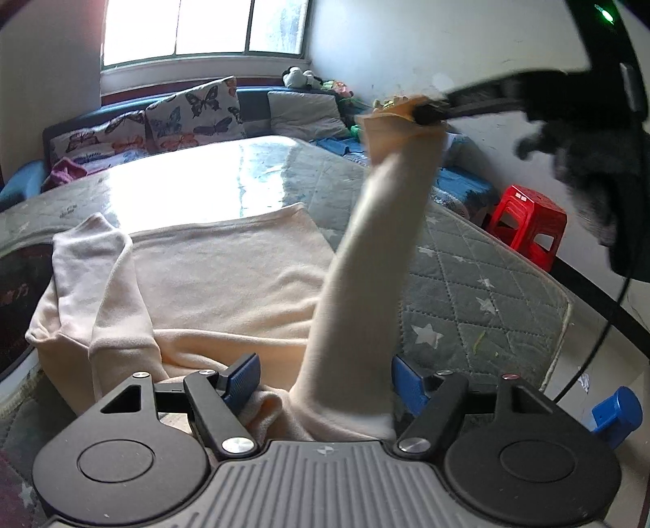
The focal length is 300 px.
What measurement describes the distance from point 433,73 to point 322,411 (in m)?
2.409

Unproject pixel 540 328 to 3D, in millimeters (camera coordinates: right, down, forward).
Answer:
(213, 43, 245)

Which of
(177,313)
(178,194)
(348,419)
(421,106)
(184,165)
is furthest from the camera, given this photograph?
(184,165)

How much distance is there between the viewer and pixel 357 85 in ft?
7.450

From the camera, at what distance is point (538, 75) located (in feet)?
0.324

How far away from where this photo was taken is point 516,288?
11.57 inches

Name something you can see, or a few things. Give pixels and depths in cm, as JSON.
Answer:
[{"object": "cream sweatshirt", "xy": [228, 268], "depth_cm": 24.8}, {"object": "desk", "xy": [467, 284], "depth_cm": 28.5}]

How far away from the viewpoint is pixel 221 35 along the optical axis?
6.291 feet

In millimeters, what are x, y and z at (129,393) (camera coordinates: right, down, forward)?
(-63, 35, 77)

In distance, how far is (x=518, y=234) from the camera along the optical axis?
1.245 metres

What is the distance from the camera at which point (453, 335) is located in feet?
0.745

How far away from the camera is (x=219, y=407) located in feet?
0.254

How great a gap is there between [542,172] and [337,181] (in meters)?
1.777

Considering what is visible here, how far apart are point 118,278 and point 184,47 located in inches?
111.88

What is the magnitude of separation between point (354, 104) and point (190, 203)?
2386mm

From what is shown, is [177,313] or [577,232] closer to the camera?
[177,313]

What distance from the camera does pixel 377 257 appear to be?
163 mm

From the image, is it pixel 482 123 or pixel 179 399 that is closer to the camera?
pixel 179 399
